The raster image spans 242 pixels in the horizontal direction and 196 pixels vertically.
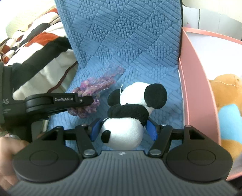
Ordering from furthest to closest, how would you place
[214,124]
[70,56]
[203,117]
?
[70,56] > [203,117] > [214,124]

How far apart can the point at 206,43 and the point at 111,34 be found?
11.25 inches

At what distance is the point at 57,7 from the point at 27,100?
1.013ft

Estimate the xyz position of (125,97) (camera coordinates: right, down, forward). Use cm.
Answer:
(0.4, 0.4, 13.7)

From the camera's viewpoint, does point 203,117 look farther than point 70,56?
No

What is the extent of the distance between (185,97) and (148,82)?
111 millimetres

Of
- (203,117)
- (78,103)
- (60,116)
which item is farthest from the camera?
(60,116)

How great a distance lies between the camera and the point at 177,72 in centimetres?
28.8

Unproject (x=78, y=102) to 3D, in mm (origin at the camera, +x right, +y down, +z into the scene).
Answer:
(-78, 15, 192)

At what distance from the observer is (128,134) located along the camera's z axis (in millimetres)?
106

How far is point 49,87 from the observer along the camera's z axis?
1.009 feet

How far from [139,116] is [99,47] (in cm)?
29.7

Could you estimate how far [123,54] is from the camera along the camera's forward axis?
0.331m

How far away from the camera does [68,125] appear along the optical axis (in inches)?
10.54

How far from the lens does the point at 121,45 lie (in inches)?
12.35

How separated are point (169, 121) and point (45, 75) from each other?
1.192 feet

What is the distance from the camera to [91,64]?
0.387 meters

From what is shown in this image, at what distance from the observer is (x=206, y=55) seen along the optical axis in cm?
27.0

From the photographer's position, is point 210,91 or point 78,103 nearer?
point 210,91

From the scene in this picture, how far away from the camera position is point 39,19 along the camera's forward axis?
502 millimetres

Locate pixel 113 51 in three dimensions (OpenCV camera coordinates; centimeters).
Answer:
(-2.7, -13.2, 33.3)

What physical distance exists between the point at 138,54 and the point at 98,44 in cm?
13.0

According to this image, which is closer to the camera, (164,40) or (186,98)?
(186,98)
